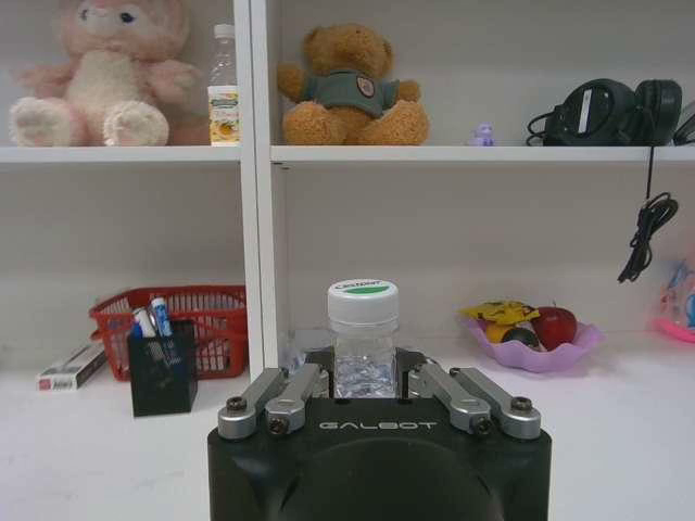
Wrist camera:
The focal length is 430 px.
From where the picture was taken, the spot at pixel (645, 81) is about 0.60 meters away.
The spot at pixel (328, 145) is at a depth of 0.57 meters.
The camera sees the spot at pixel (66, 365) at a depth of 0.67 meters.
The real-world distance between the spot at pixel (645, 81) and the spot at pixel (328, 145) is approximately 0.47 meters.
